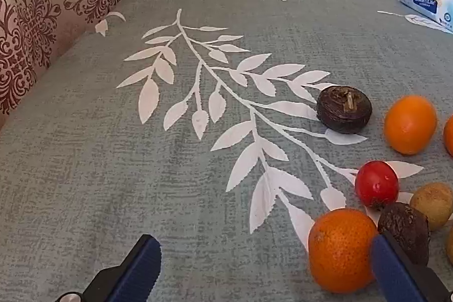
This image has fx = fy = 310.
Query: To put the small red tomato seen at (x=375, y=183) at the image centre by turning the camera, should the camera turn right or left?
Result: right
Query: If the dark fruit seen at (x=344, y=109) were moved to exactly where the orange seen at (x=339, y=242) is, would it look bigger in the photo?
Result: yes
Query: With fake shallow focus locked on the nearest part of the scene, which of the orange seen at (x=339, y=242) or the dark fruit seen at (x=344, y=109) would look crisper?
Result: the orange
